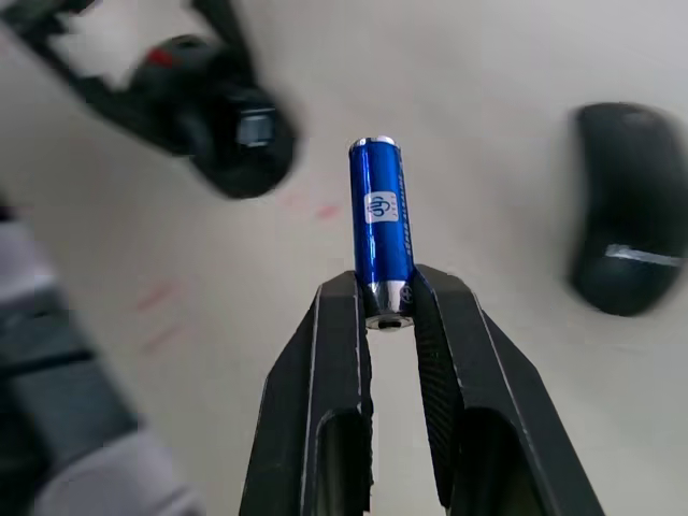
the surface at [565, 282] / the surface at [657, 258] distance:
3.9 cm.
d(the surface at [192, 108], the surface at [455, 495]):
20.8 cm.
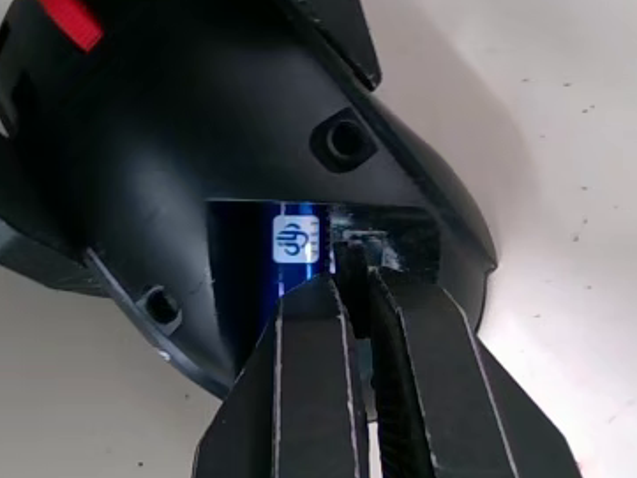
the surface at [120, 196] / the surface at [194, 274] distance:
1.8 cm.
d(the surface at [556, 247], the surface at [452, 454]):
7.1 cm.
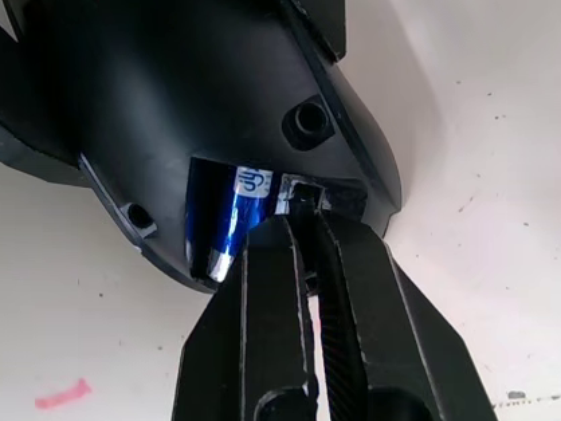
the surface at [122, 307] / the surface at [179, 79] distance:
7.6 cm.
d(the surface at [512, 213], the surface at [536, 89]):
2.8 cm.
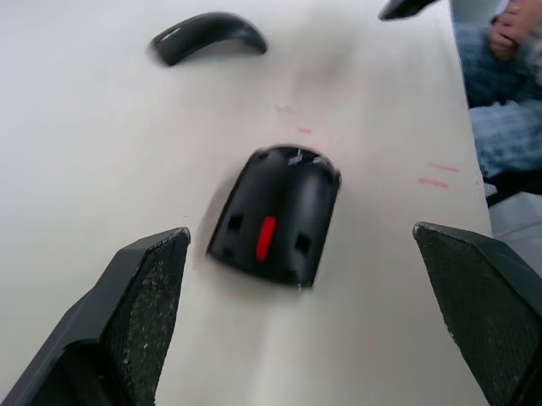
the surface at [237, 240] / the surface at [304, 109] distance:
15.1 cm.
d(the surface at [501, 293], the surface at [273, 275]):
11.0 cm.
